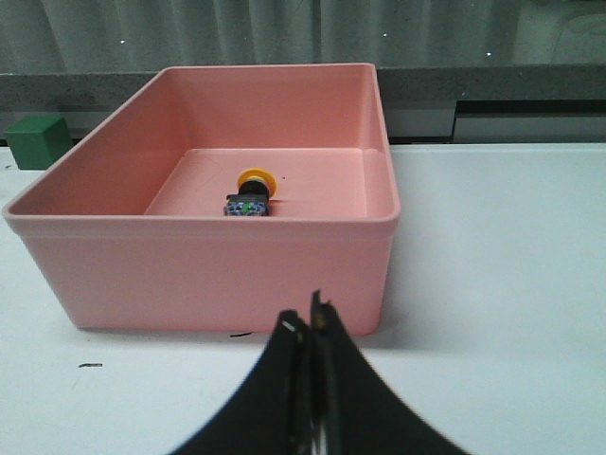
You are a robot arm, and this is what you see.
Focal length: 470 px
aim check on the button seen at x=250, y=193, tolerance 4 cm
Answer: Nope.
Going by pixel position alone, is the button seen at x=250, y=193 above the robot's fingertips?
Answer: Yep.
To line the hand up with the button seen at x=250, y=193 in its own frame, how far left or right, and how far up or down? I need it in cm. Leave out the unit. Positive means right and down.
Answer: -5.0, 5.9
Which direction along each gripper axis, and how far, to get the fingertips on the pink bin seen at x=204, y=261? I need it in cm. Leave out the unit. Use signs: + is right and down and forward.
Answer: -6.2, 5.3, 15.6
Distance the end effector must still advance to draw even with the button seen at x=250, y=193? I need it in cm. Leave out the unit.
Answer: 30.7
